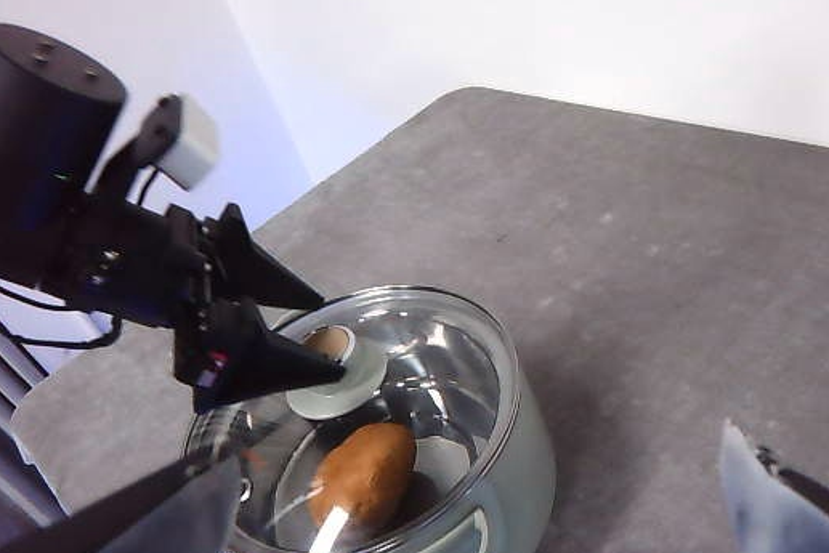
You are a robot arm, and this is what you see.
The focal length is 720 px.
If the gripper ignored the item closer to the image's top edge, which of the lid or the potato would it pick? -> the potato
If this photo were flipped upside down, would the lid appear below the potato? -> yes
